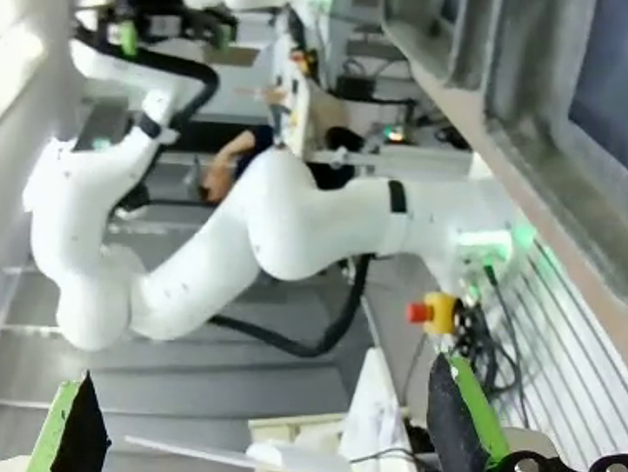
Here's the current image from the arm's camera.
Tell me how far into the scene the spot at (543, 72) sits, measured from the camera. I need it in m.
Close to 0.516 meters.
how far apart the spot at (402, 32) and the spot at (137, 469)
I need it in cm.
Best guess: 285.8 centimeters.
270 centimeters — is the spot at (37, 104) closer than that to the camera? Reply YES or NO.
NO
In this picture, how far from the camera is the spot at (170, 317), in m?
The camera is 0.894 meters from the spot at (170, 317).
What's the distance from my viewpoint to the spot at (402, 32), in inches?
30.4 inches from the camera.
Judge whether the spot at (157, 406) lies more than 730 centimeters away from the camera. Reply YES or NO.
NO
